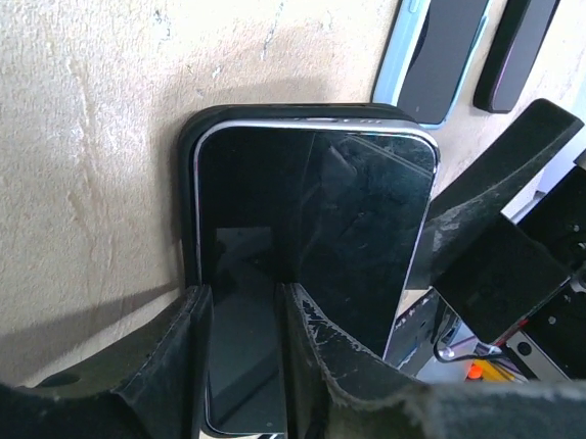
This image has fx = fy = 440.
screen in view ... yes
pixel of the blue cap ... blue cap not found
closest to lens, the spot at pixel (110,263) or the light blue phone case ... the spot at pixel (110,263)
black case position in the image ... (187,174)
